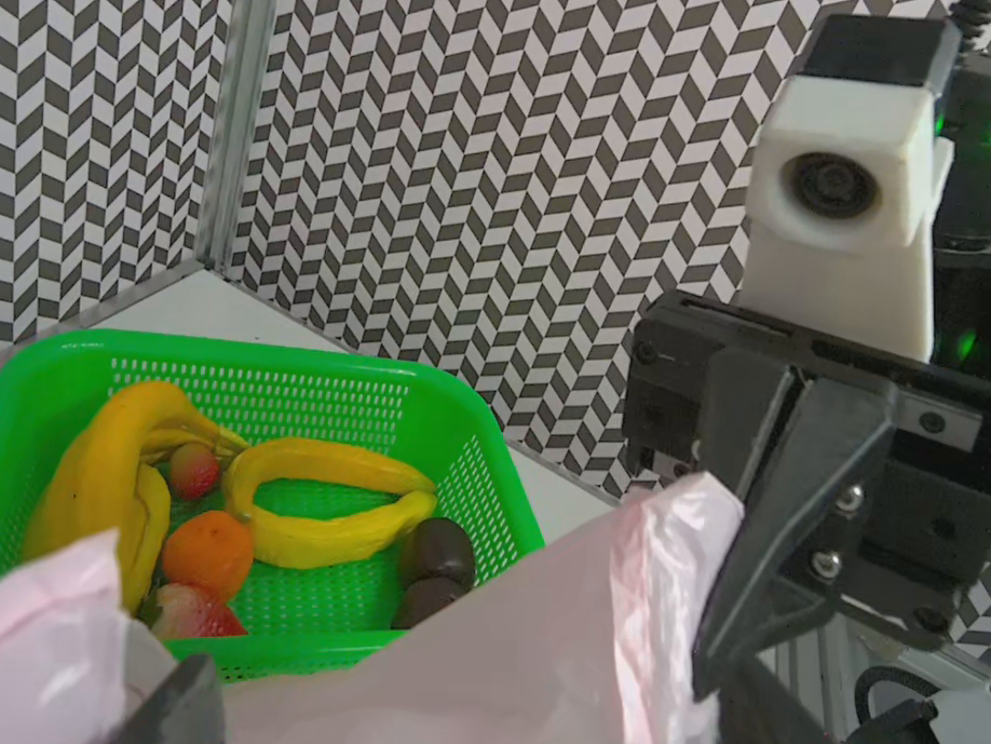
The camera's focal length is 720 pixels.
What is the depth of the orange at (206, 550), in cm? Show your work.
Actual size ≈ 5.9 cm
Endpoints: (169, 536), (251, 567)
Size in pixels = √((251 − 169)² + (567 − 536)²) = 88 px
Distance from the camera = focal length × actual size / size in pixels = 720 × 5.9 / 88 = 48.3 cm
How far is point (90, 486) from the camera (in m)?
0.442
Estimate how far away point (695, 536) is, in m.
0.154
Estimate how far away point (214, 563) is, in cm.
49.1
